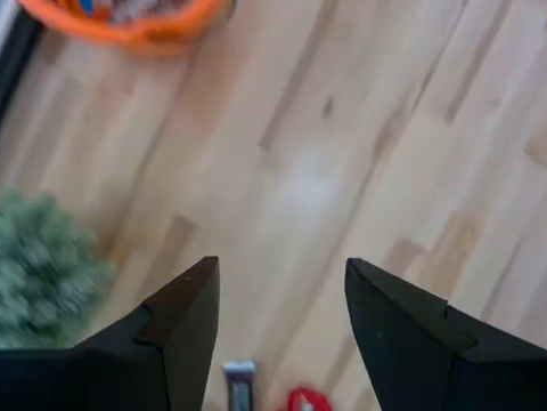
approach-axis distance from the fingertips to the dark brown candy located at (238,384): 19.9 centimetres
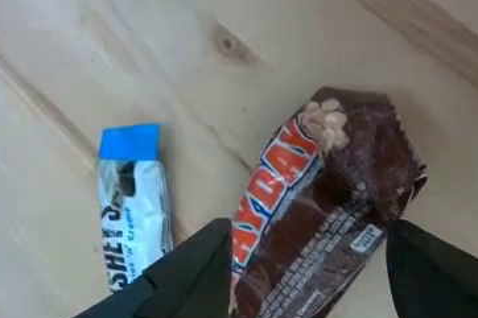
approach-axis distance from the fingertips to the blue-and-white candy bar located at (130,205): 4.5 centimetres
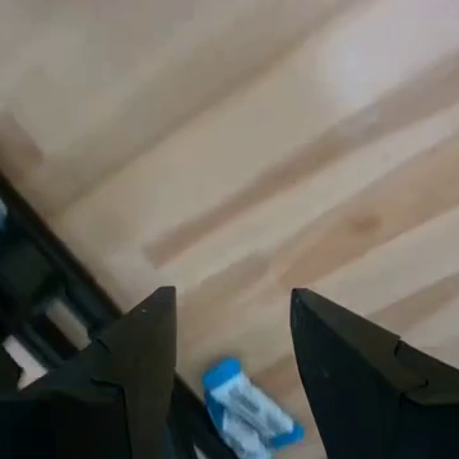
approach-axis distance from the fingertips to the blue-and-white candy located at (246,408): 15.8 centimetres
